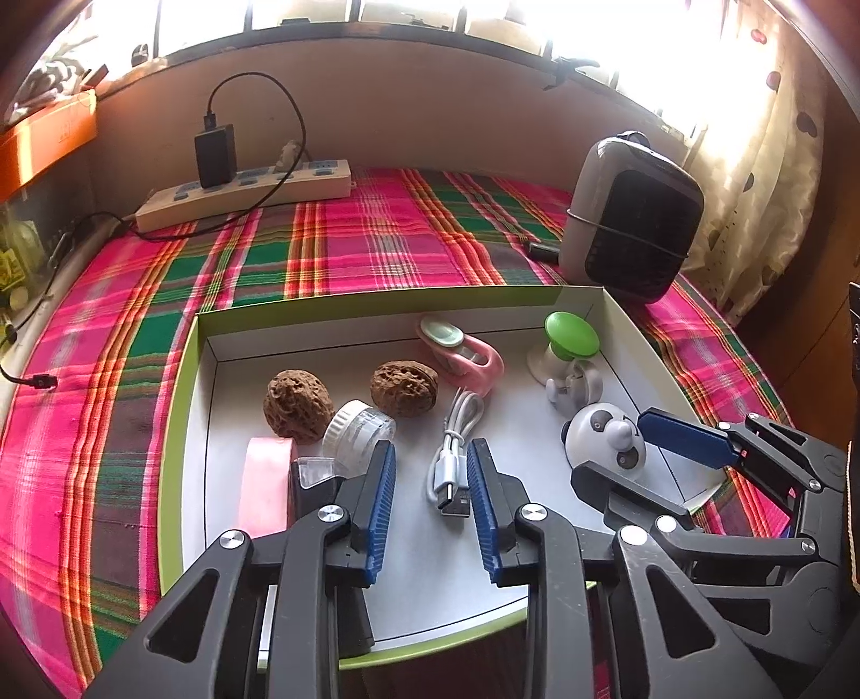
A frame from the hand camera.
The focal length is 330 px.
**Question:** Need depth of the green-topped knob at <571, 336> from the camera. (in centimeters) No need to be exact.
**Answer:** 16

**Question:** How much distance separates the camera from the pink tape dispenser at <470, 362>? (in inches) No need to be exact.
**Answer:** 6

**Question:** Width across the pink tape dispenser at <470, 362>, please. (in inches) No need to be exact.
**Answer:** 1

